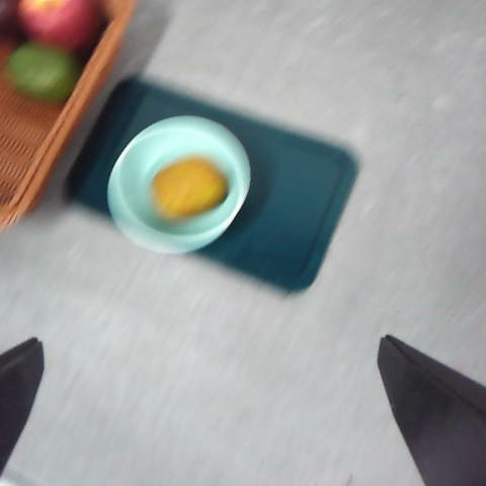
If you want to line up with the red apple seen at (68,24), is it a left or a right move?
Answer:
left
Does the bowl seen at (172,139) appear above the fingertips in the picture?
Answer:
Yes
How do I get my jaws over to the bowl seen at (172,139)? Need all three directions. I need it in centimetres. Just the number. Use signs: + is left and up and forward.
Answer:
+3.6, +0.7, +33.1
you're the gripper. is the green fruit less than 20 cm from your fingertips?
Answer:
No
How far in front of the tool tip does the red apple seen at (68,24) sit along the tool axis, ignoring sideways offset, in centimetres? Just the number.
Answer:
38.5
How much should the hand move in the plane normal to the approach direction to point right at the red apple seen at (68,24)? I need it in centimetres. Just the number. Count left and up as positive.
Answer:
+13.7, +10.7
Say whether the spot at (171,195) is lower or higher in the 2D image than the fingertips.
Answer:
Higher
